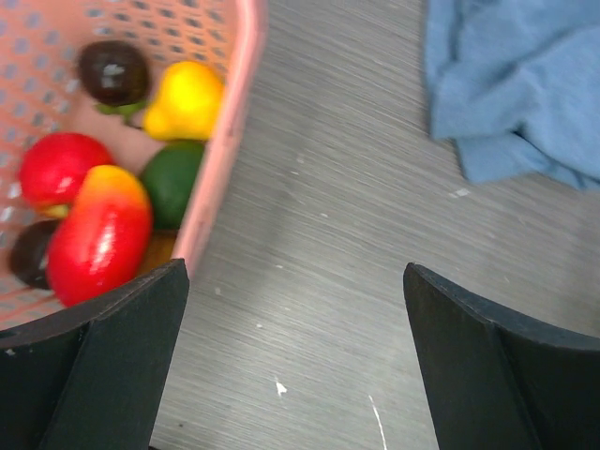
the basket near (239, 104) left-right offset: 4 cm to the left
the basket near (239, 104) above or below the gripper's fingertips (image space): Above
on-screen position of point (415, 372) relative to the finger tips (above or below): Below
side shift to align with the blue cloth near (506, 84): 22 cm to the right
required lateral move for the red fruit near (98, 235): Left
